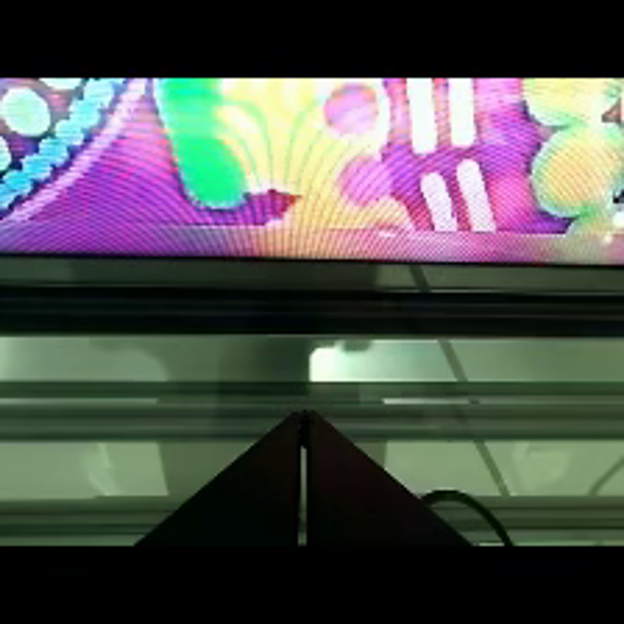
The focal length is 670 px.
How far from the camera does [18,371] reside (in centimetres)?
27.5

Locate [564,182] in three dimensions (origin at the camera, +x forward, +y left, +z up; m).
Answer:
(0.235, -0.096, 0.049)

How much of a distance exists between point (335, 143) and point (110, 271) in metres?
0.097

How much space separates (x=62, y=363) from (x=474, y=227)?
0.171 metres

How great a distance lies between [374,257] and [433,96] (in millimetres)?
63

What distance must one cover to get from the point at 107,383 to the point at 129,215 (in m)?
0.075

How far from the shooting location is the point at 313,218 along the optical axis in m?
0.245

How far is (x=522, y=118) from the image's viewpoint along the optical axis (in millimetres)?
221

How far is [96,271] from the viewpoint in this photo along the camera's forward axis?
0.252 meters

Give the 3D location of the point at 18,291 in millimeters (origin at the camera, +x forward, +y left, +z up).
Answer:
(256, 104, 12)

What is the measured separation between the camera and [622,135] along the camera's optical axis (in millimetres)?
224

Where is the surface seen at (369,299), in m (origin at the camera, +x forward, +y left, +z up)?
(0.264, -0.031, 0.009)

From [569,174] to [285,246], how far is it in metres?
0.104

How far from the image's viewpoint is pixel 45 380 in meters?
0.277

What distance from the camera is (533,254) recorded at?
0.831ft

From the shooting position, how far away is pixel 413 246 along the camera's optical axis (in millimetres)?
251

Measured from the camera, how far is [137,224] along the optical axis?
24.5cm

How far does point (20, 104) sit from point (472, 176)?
0.154 metres
